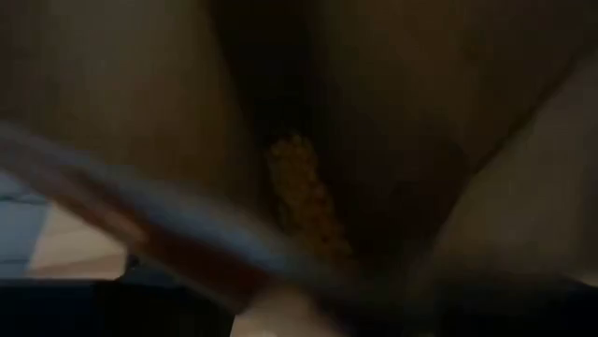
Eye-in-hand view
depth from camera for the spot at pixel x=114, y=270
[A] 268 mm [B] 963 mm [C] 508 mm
A
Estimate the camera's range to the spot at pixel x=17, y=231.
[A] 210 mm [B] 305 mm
B
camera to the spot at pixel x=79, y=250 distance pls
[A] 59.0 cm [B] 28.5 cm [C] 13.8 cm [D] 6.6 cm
B
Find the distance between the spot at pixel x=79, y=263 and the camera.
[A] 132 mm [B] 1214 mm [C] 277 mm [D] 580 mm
C
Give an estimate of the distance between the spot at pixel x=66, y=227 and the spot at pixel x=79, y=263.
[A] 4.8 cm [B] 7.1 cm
A
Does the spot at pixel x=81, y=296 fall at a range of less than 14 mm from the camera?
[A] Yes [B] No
B
